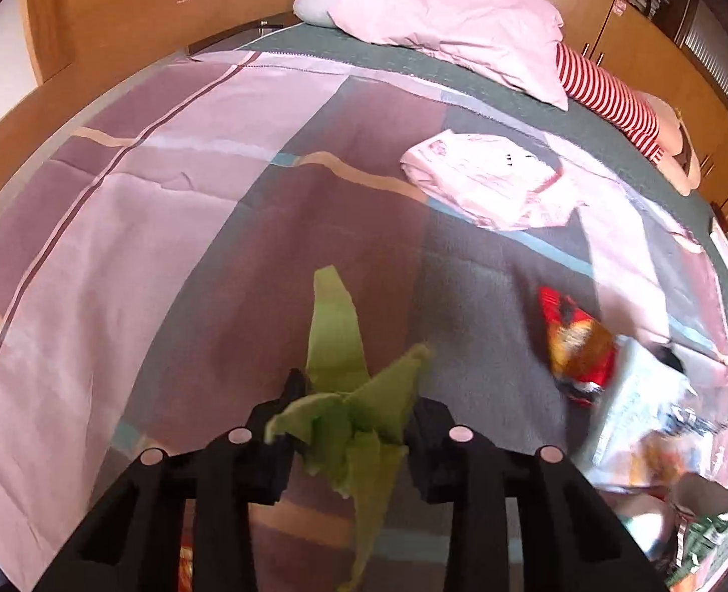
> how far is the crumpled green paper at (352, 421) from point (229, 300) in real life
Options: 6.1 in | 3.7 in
3.7 in
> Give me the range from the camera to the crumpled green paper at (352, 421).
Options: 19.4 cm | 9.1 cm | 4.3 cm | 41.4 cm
9.1 cm
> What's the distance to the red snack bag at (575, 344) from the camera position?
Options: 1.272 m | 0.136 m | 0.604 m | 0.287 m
0.136 m
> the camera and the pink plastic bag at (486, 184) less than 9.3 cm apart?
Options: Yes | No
No
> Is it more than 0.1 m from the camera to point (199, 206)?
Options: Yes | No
Yes
